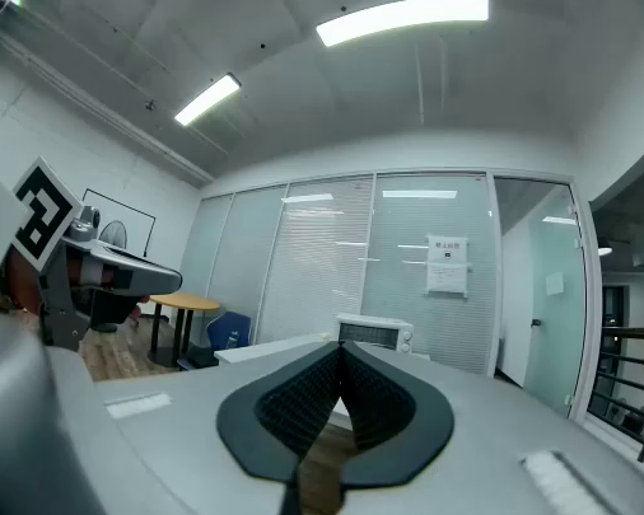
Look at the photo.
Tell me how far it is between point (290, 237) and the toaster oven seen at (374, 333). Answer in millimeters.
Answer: It comes to 1402 mm.
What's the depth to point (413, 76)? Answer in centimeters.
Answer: Around 153.5 cm.
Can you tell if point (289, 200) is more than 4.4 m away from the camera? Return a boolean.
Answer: False
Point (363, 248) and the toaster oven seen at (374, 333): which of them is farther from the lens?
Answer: I'd go with point (363, 248).
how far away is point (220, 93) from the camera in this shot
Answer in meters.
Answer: About 1.485 m from the camera.
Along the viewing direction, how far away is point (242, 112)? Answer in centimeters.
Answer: 257.1 cm from the camera.
